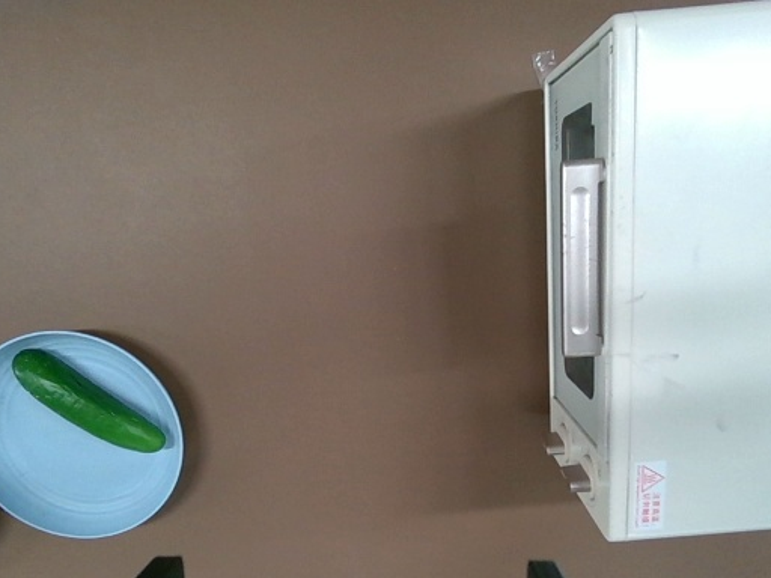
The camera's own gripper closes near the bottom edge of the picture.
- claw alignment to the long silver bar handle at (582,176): right: 0.126 m, up: 0.145 m
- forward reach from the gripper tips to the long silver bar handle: 0.247 m
